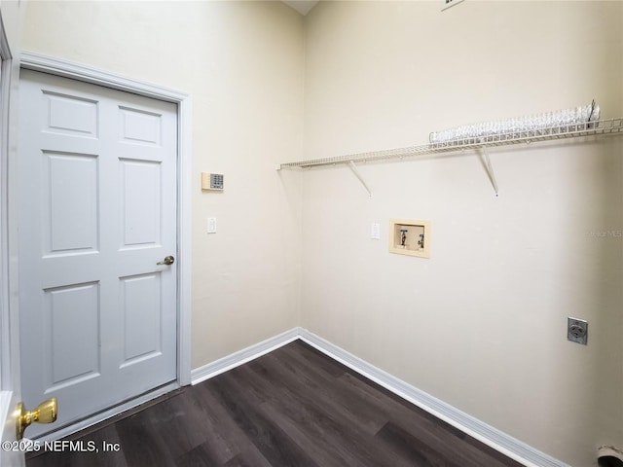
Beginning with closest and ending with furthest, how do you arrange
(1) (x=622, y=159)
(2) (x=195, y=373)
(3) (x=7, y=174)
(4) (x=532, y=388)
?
1. (3) (x=7, y=174)
2. (1) (x=622, y=159)
3. (4) (x=532, y=388)
4. (2) (x=195, y=373)

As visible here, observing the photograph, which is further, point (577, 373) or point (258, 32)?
point (258, 32)

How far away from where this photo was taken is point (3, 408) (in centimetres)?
49

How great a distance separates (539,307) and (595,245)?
0.39 meters

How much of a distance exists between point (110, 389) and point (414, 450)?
6.31 ft

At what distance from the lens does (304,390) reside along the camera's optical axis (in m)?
2.05

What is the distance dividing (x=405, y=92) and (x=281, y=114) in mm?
1118

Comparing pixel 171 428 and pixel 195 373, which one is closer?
pixel 171 428

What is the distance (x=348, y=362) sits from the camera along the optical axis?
238 cm

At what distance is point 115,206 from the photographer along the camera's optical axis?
1758mm

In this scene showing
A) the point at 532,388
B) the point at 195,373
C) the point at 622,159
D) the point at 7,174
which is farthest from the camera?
the point at 195,373

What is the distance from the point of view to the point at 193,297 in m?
2.08

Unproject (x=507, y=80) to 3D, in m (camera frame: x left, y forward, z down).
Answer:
(-1.06, 1.50, -0.83)

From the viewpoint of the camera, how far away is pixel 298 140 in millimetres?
2701

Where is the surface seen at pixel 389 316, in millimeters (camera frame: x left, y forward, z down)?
(-591, 2090, 627)

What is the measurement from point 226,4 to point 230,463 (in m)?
3.05

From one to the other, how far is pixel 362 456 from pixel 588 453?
1086 millimetres

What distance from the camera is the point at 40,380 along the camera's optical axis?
1579 millimetres

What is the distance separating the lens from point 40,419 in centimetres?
58

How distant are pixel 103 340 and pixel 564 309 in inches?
104

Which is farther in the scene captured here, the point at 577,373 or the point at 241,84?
the point at 241,84

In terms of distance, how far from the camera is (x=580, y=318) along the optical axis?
1.34m

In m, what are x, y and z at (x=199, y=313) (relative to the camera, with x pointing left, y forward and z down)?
(0.86, 2.12, 0.62)
